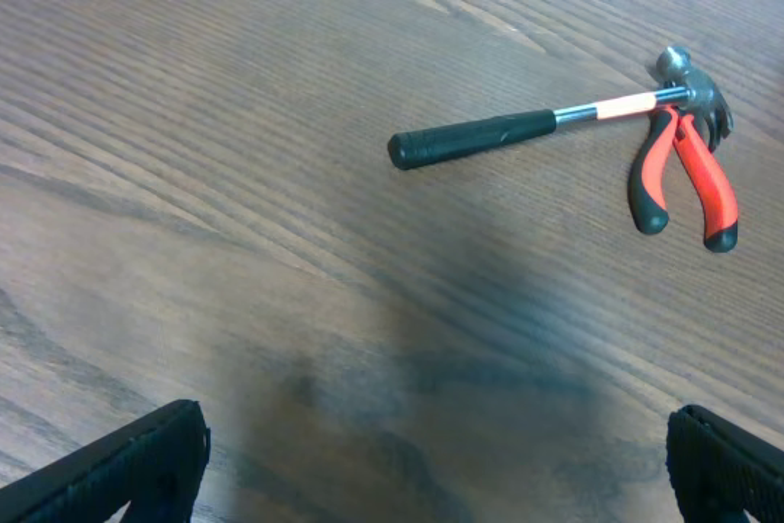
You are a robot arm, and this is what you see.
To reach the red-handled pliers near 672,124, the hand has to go right.
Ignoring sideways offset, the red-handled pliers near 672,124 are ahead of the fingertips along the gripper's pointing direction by 182 mm.
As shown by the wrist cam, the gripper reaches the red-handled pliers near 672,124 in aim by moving up.
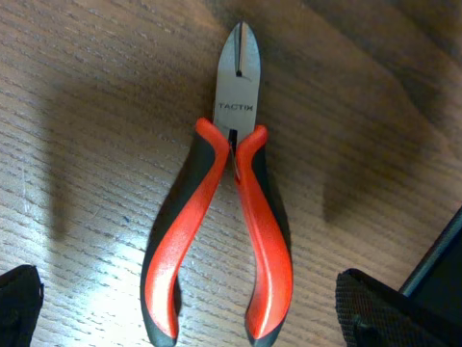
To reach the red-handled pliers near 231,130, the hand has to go right.
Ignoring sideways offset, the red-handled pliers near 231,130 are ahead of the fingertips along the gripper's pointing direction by 21 mm.
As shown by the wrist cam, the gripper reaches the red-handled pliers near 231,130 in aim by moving up.
